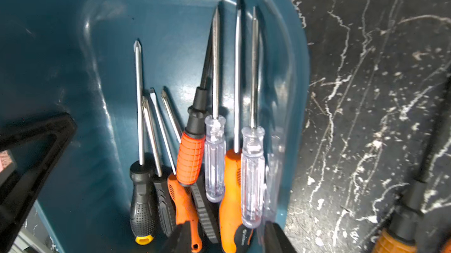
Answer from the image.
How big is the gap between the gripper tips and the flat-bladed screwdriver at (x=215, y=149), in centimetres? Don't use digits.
seven centimetres
